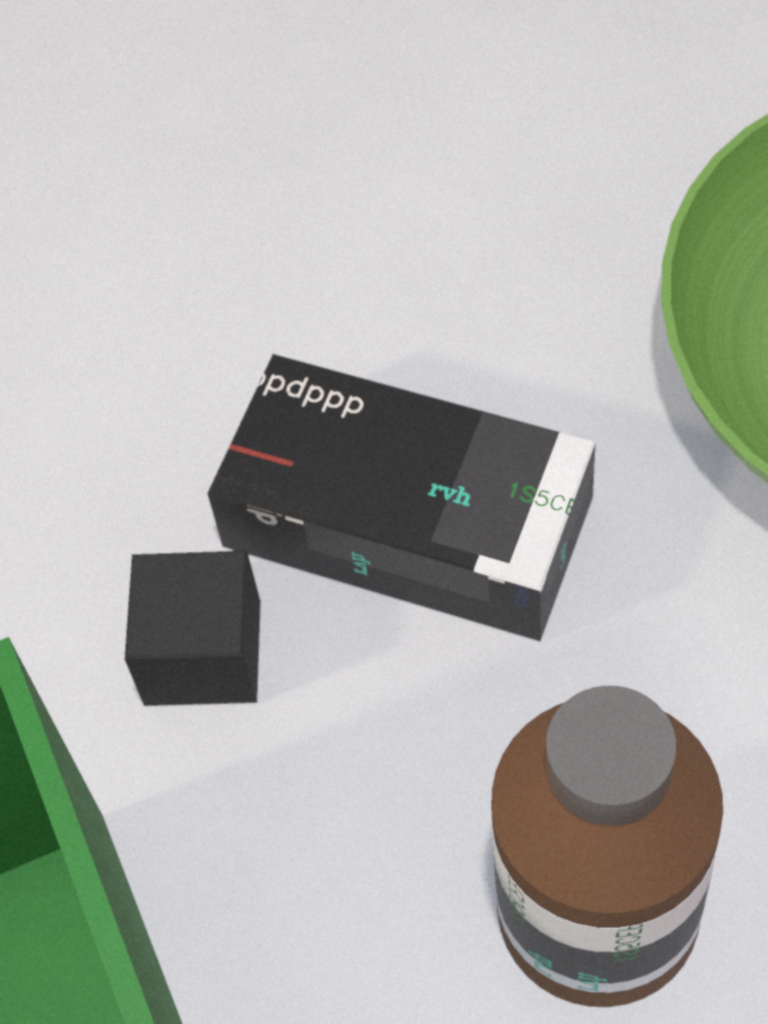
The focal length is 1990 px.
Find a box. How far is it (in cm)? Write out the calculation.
Position in the image: (405, 495)
Opposite edges: (231, 441), (575, 543)
Size in the image = √((575 - 231)² + (543 - 441)²) = 359 px
Actual size ≈ 11.0 cm
Distance = focal length × actual size / size in the image = 1990 × 11.0 / 359 = 61.0 cm
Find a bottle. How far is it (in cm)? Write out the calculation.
Position in the image: (603, 846)
Opposite edges: (492, 824), (712, 868)
Size in the image = √((712 - 492)² + (868 - 824)²) = 224 px
Actual size ≈ 5.5 cm
Distance = focal length × actual size / size in the image = 1990 × 5.5 / 224 = 48.9 cm
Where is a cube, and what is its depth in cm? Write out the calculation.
Position in the image: (193, 628)
Opposite edges: (190, 552), (194, 704)
Size in the image = √((194 - 190)² + (704 - 552)²) = 152 px
Actual size ≈ 4.7 cm
Distance = focal length × actual size / size in the image = 1990 × 4.7 / 152 = 61.5 cm
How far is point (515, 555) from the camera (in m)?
0.581
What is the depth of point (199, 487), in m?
0.642
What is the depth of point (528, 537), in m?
0.584
